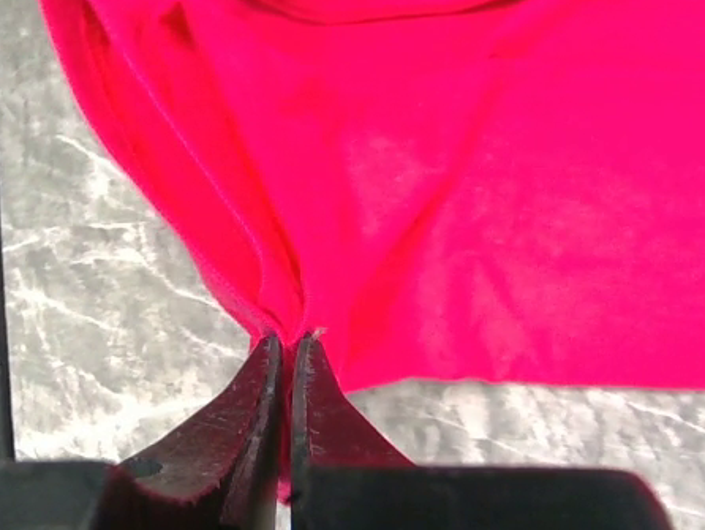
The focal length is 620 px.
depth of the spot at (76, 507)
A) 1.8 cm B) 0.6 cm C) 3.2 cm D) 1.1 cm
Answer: C)
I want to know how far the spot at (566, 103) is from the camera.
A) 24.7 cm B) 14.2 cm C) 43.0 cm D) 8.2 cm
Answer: A)
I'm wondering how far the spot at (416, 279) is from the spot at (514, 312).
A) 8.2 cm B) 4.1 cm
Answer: B)
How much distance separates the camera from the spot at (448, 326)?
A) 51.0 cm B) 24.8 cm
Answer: B)
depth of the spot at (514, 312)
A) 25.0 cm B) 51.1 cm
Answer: A)
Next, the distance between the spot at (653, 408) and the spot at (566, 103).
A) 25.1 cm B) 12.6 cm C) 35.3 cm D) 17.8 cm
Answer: B)
